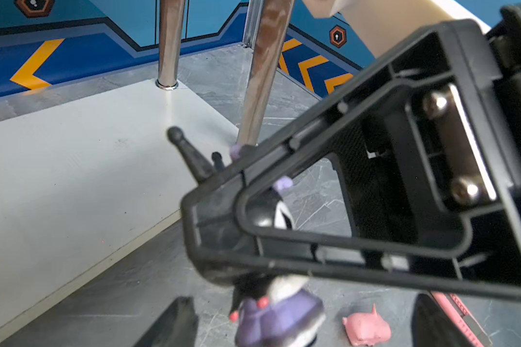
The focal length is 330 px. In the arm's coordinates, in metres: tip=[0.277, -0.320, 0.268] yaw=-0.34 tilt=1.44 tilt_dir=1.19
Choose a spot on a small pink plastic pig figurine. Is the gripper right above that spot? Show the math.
Small pink plastic pig figurine: at (367, 328)
Spot straight below the gripper: (300, 315)
Gap right in the image ~ 0.143 m
Gap up in the image ~ 0.116 m (measured in the arm's xy plane; from this camera angle, the point appears below the landing spot)
Image right, in the arm's axes = (cos(yaw), sin(yaw)) = (cos(-0.34), sin(-0.34)) = (0.943, -0.333)
Image up, in the arm's axes = (-sin(yaw), cos(yaw)) = (0.333, 0.943)
Move = gap right * image right + gap up * image up = 0.143 * (0.943, -0.333) + 0.116 * (0.333, 0.943) = (0.173, 0.062) m
Target = tip + move = (0.277, -0.320) + (0.173, 0.062) = (0.450, -0.258) m
Distance to move = sqrt(0.173**2 + 0.062**2) = 0.184 m
Lined up (within 0.02 m)? 0.184 >= 0.02, so no
